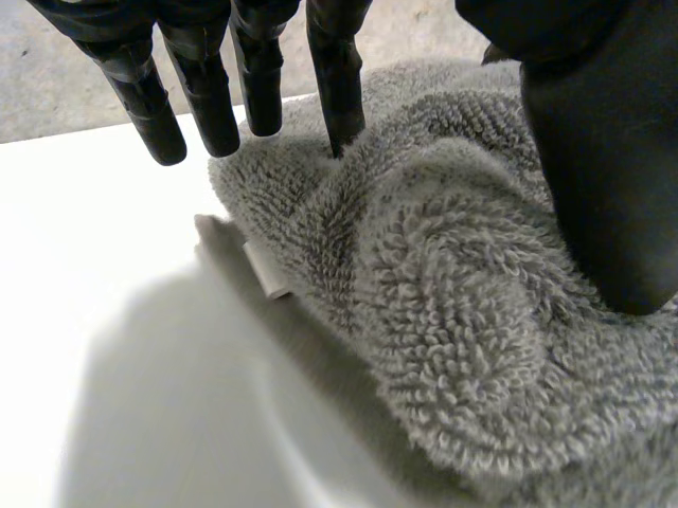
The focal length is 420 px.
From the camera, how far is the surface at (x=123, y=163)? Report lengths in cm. Depth: 46.9 cm.
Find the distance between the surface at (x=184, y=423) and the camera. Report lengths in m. Maybe 0.229 m.
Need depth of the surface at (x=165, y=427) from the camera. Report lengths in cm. It's 22.7 cm away.
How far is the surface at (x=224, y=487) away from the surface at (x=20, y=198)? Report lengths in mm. Close to 365 mm.
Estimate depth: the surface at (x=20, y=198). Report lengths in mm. I'd estimate 402 mm.
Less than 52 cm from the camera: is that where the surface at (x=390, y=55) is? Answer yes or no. no
